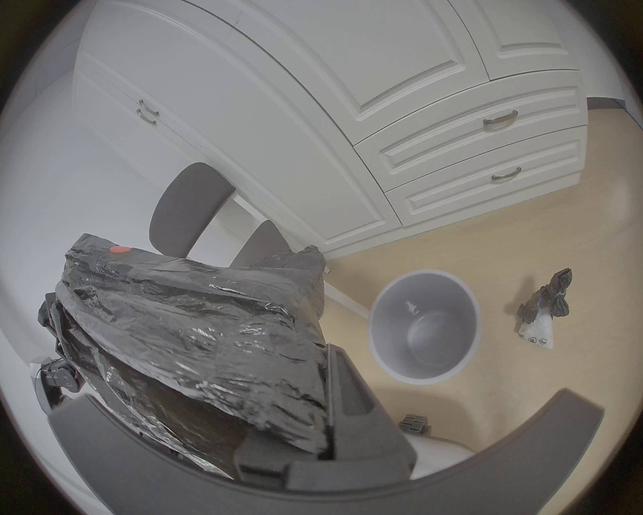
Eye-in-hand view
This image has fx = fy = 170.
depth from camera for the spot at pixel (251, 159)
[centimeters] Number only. 49.7
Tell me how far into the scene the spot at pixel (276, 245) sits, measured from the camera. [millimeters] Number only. 439
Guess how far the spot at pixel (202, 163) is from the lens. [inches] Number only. 19.2
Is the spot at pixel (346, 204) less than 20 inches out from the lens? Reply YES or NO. NO
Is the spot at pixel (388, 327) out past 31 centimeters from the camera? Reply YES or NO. YES
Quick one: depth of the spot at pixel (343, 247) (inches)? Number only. 33.0
